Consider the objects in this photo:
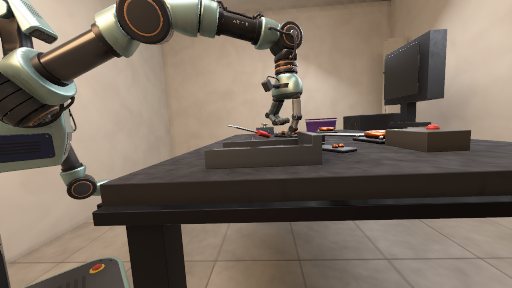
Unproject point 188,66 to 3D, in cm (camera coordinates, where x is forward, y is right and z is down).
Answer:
(319.4, -113.6, -130.4)

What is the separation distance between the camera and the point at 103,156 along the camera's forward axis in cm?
196.2

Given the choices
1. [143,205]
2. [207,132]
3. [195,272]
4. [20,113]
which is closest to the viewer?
[143,205]

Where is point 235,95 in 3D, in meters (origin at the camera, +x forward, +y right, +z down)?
(3.205, -0.346, -0.819)

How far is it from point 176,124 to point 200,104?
554 millimetres

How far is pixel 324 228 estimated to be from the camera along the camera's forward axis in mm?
1434

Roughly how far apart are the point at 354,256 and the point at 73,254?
182.0 cm

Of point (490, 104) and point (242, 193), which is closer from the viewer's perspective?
point (242, 193)

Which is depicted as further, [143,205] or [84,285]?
[84,285]

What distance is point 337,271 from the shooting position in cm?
102.0

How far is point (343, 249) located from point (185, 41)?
352.1 centimetres

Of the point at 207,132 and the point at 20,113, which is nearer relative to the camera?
the point at 20,113

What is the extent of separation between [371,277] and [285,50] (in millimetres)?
1164

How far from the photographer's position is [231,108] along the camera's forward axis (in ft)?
10.60

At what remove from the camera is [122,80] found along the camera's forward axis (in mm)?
2273

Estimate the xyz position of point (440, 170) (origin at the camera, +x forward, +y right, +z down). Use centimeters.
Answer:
(30.4, 29.5, 4.2)

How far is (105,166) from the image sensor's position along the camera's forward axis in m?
1.98

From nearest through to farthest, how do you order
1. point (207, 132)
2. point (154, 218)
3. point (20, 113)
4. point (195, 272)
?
point (154, 218) < point (20, 113) < point (195, 272) < point (207, 132)

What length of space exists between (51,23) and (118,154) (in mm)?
1263

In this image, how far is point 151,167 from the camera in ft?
1.46

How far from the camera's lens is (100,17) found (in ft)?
1.17

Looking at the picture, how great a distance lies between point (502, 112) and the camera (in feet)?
5.29

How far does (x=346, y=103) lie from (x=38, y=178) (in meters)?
3.66
